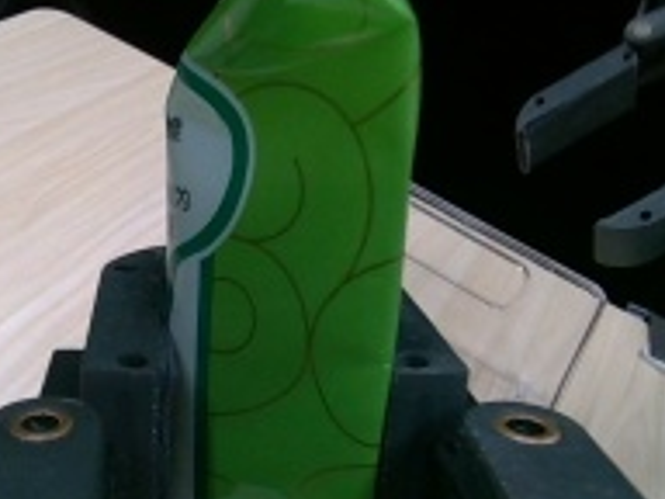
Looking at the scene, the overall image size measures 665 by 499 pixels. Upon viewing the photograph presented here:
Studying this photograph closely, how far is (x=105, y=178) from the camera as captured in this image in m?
0.476

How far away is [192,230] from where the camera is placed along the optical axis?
0.248 ft

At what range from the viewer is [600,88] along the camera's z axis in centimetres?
24.6

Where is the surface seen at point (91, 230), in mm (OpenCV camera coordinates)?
(-144, -12, 435)

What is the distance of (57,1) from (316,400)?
1.528m

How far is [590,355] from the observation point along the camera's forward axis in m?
0.503

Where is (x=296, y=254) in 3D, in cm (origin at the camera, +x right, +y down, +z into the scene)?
(-0.4, 0.1, 7.6)

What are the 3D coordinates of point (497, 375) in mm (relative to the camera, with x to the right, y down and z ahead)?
(93, 74, 457)

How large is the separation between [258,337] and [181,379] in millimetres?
11

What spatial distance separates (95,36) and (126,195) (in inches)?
8.21

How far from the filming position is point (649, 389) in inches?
19.49

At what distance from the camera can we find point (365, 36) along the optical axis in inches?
2.83

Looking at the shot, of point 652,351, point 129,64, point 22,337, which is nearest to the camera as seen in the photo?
point 22,337

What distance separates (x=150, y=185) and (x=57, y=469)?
437 millimetres

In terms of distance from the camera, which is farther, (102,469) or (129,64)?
(129,64)

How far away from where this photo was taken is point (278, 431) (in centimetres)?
8.0

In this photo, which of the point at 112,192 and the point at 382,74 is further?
the point at 112,192

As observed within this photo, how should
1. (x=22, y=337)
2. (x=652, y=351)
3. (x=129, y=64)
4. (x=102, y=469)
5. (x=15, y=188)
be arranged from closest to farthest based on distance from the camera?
(x=102, y=469) < (x=22, y=337) < (x=15, y=188) < (x=652, y=351) < (x=129, y=64)

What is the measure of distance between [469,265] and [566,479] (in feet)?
1.525

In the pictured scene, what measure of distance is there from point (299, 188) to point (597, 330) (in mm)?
485

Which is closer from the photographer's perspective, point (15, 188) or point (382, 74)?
point (382, 74)

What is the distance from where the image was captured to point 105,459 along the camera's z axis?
68mm

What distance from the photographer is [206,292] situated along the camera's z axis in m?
0.076
